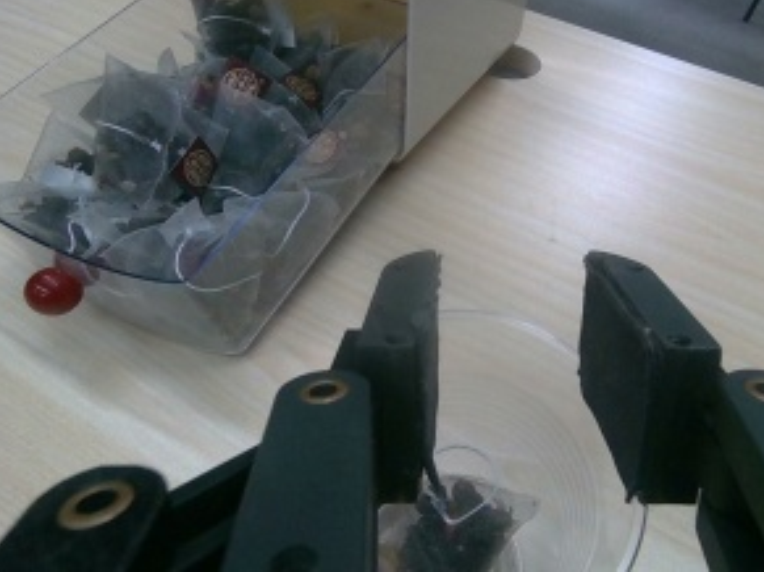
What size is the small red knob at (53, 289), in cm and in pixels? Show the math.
Physical span ≈ 1.6 cm
Edges: (53, 268), (53, 313)
Span in pixels = 313 − 268 = 45 px
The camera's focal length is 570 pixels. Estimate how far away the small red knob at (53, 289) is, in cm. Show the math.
Distance from the camera = focal length × physical span / span in pixels = 570 × 1.6 / 45 = 20.3 cm
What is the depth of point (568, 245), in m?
0.28
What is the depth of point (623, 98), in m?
0.38
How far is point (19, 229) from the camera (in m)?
0.19
